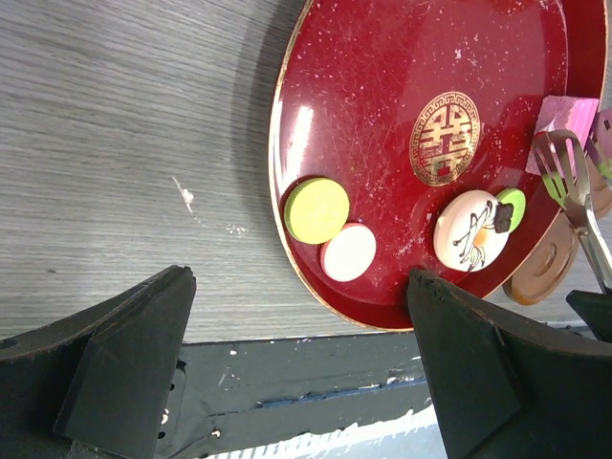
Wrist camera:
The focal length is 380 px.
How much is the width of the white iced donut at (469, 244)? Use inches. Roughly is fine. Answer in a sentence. The width of the white iced donut at (469, 244) is 2in.
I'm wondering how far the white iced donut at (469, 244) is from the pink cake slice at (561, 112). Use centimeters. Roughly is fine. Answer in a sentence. A string stretched from the pink cake slice at (561, 112) to the white iced donut at (469, 244) would measure 14cm.
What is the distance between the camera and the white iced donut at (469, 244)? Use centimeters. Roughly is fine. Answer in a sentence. Looking through the camera, the white iced donut at (469, 244) is about 29cm away.
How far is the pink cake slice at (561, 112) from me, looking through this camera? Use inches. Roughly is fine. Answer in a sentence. The estimated depth of the pink cake slice at (561, 112) from the camera is 12in.
